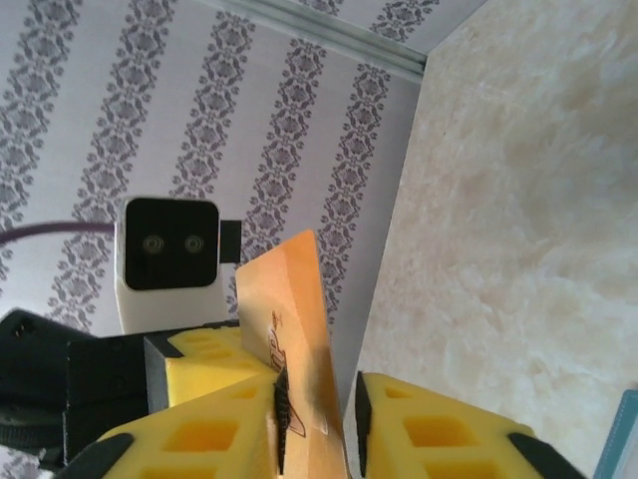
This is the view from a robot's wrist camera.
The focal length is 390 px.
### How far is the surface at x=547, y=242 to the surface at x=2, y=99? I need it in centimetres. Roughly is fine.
77 cm

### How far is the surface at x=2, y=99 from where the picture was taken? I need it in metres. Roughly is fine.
0.60 m

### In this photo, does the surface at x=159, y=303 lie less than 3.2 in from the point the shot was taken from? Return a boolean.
False

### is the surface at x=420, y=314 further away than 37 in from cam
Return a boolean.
False

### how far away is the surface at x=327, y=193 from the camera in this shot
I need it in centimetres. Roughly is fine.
73 cm

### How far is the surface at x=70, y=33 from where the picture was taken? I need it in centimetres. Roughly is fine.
62 cm

